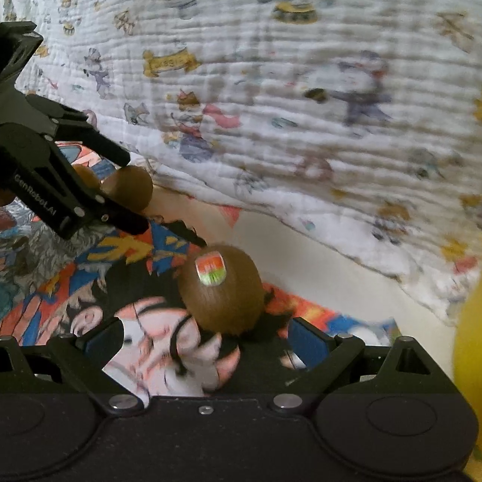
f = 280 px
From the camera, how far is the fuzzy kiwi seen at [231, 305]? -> It's about 0.171 meters away.
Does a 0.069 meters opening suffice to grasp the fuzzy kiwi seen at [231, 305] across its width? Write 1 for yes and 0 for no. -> 1
